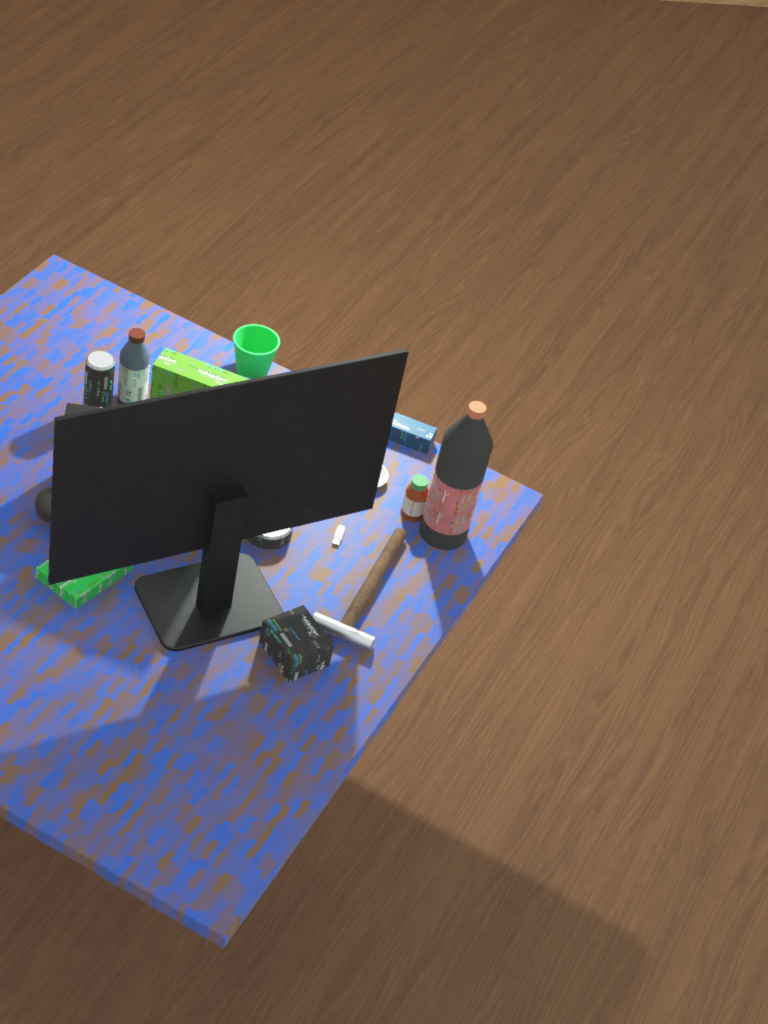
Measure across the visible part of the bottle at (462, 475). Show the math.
Real size ≈ 8.5 cm
Opposite edges: (435, 468), (482, 481)
Apparent size = √((482 − 435)² + (481 − 468)²) = 49 px
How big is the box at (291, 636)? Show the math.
Real size ≈ 11.2 cm
Opposite edges: (276, 615), (316, 670)
Apparent size = √((316 − 276)² + (670 − 615)²) = 68 px
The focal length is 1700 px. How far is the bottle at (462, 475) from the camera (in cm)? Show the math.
Depth = focal length × real size / apparent size = 1700 × 8.5 / 49 = 294.9 cm
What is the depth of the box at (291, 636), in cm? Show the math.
Depth = focal length × real size / apparent size = 1700 × 11.2 / 68 = 280.0 cm
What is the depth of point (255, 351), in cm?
334.3
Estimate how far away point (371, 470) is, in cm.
283.4
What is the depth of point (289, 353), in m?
4.452
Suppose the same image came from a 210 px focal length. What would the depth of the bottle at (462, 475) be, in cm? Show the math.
Depth = focal length × real size / apparent size = 210 × 8.5 / 49 = 36.4 cm
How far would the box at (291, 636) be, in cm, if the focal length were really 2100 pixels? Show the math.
Depth = focal length × real size / apparent size = 2100 × 11.2 / 68 = 345.9 cm
